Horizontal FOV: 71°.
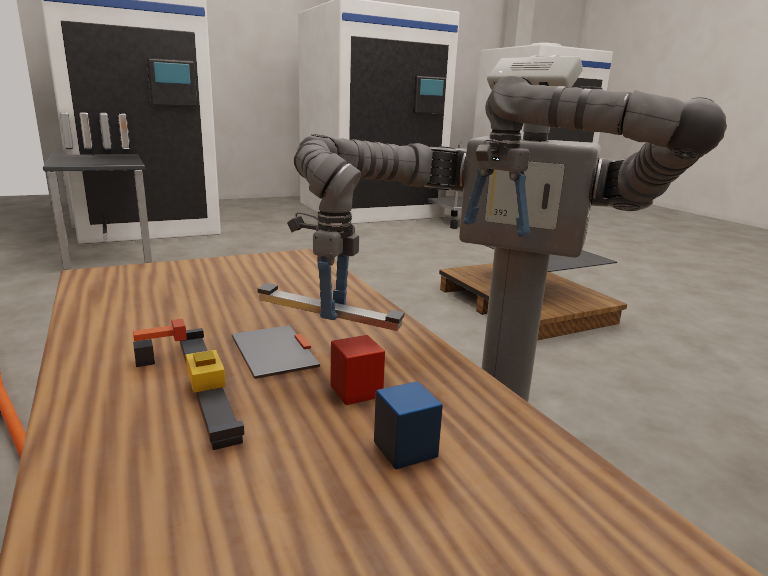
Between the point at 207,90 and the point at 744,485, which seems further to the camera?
the point at 207,90

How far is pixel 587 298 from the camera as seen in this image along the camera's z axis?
3.674m

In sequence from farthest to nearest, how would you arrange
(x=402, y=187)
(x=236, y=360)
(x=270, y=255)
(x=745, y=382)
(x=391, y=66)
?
(x=402, y=187)
(x=391, y=66)
(x=745, y=382)
(x=270, y=255)
(x=236, y=360)

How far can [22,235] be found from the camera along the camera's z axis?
524.7 cm

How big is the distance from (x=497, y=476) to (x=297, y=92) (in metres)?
7.382

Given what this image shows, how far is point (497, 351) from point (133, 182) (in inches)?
179.70

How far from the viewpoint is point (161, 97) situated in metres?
4.881

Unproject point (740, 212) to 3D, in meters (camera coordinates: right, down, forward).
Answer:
(4.779, -1.012, 7.218)

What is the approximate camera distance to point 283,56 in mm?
7207

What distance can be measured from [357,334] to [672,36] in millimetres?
8606

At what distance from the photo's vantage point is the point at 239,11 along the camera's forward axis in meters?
6.805

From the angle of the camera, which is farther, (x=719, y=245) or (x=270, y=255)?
(x=719, y=245)

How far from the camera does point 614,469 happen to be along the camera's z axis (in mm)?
852

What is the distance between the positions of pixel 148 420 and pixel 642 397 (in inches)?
99.91

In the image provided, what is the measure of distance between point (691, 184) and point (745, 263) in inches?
114.76

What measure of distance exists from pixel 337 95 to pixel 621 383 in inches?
167.79

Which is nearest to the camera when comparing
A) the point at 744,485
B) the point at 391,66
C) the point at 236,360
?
the point at 236,360

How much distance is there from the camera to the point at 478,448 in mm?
890

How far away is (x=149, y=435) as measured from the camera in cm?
88.9

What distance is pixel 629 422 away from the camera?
2.532m

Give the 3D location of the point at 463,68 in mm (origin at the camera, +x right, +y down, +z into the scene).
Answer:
(1247, -3443, 8446)

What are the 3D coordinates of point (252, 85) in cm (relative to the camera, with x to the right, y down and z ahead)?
(-174.6, -268.9, 714.8)

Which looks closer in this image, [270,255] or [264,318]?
[264,318]
